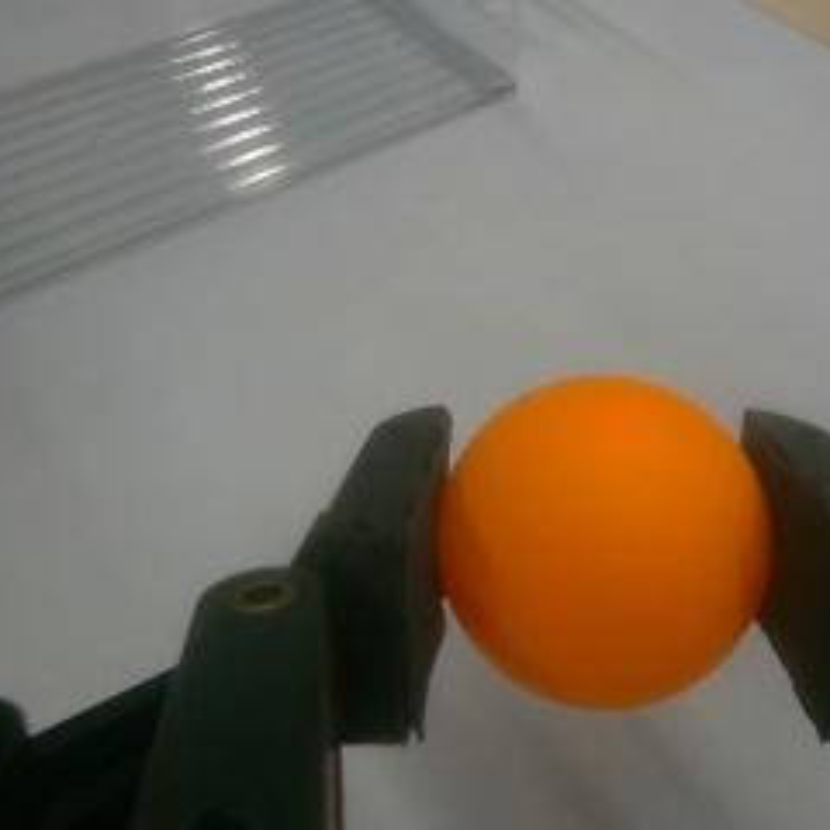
the orange ball est. width (cm): 3.4
camera range to the orange ball (cm): 6.8
